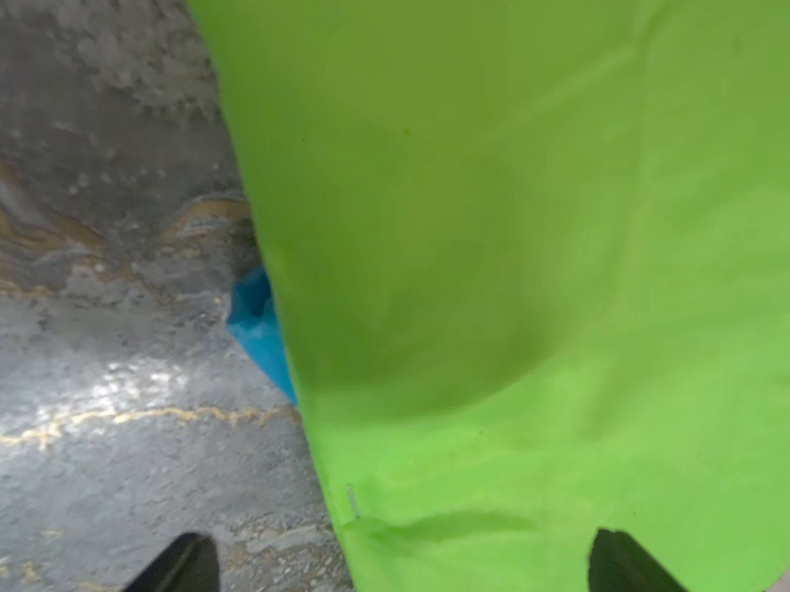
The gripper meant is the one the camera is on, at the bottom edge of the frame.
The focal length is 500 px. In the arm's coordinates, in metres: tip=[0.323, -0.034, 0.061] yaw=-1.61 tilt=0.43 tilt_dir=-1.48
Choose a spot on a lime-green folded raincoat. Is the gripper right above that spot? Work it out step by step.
Lime-green folded raincoat: at (610, 183)
Where the gripper would land: (337, 390)
Gap right in the image ~ 0.040 m
Gap up in the image ~ 0.064 m
Image right, in the arm's axes = (cos(yaw), sin(yaw)) = (cos(-1.61), sin(-1.61)) = (-0.039, -0.999)
Image up, in the arm's axes = (-sin(yaw), cos(yaw)) = (0.999, -0.039)
Move = gap right * image right + gap up * image up = 0.040 * (-0.039, -0.999) + 0.064 * (0.999, -0.039) = (0.062, -0.042) m
Goal = tip + move = (0.323, -0.034) + (0.062, -0.042) = (0.385, -0.076) m
Distance to move = sqrt(0.062**2 + (-0.042)**2) = 0.075 m
Lined up (within 0.02 m)? 0.075 >= 0.02, so no
